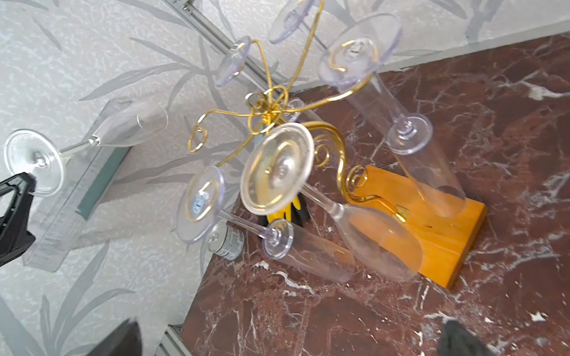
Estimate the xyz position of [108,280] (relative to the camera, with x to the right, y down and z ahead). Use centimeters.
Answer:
(-43.4, 23.2, 78.0)

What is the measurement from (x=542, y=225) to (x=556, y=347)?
12.7cm

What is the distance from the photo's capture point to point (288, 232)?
0.354 m

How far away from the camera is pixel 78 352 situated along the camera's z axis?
75.6 centimetres

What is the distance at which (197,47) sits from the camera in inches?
34.15

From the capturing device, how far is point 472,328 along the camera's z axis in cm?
39.9

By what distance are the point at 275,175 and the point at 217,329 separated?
616 millimetres

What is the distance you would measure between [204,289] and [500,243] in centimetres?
67.9

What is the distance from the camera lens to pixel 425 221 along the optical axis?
1.551 feet

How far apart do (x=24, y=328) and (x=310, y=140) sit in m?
0.812

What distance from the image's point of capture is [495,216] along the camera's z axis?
1.403 ft

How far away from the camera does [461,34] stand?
0.579 m

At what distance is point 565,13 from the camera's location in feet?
1.547

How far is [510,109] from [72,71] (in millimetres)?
867

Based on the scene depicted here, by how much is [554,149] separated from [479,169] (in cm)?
9.0

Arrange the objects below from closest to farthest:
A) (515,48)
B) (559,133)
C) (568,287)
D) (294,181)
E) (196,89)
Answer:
(294,181) → (568,287) → (559,133) → (515,48) → (196,89)

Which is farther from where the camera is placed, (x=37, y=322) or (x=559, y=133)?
(x=37, y=322)

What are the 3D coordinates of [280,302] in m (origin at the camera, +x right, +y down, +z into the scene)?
(-0.009, 0.229, 0.634)

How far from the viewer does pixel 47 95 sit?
26.18 inches

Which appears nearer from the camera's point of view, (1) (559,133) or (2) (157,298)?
(1) (559,133)

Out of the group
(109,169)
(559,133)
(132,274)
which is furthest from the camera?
(132,274)

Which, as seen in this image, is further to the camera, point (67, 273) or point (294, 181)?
point (67, 273)

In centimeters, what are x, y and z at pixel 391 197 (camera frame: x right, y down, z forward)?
(18.2, 3.0, 53.0)
